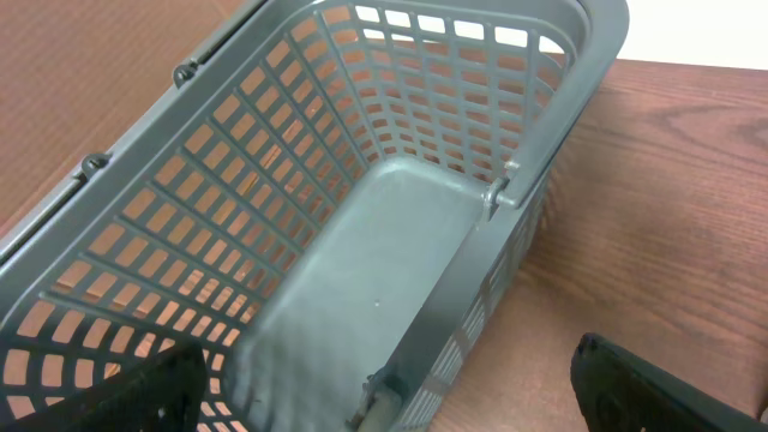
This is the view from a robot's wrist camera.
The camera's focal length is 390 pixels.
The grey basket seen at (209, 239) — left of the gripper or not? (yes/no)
yes
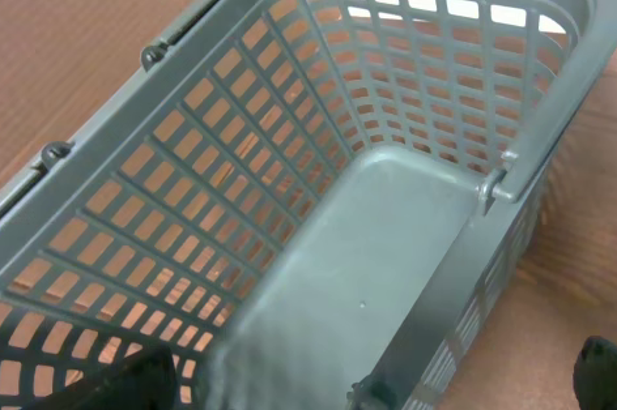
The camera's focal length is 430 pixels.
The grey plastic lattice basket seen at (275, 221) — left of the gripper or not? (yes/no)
yes
